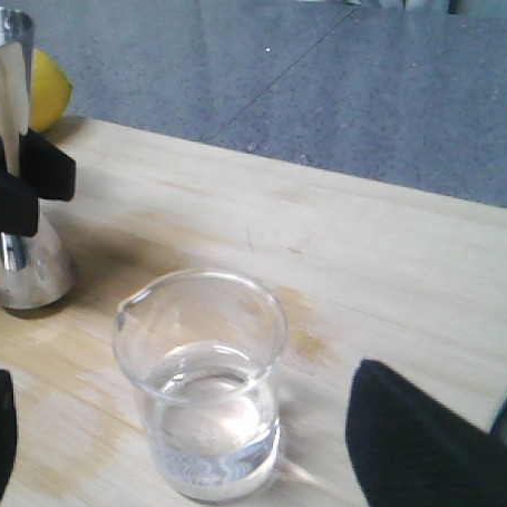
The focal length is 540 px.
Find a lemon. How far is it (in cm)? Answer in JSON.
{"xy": [50, 97], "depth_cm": 35.8}
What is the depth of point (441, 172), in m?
0.331
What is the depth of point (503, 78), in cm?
41.3
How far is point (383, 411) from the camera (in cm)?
9.8
